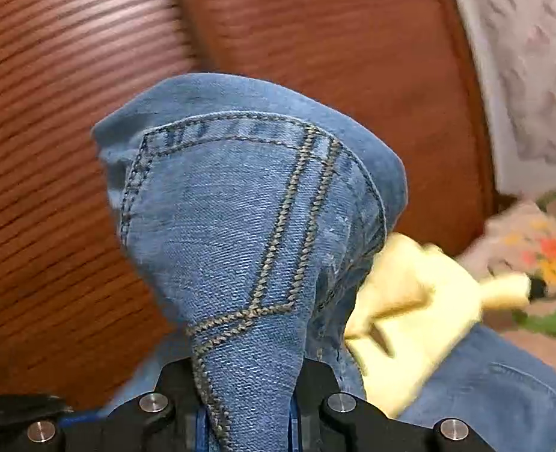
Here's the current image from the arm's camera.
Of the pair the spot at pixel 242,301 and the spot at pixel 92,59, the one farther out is the spot at pixel 92,59.
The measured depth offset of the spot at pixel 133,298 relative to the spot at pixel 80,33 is 13.5 cm.
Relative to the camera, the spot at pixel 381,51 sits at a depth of 72.1 cm.
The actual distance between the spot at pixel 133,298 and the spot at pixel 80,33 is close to 47.4 cm.
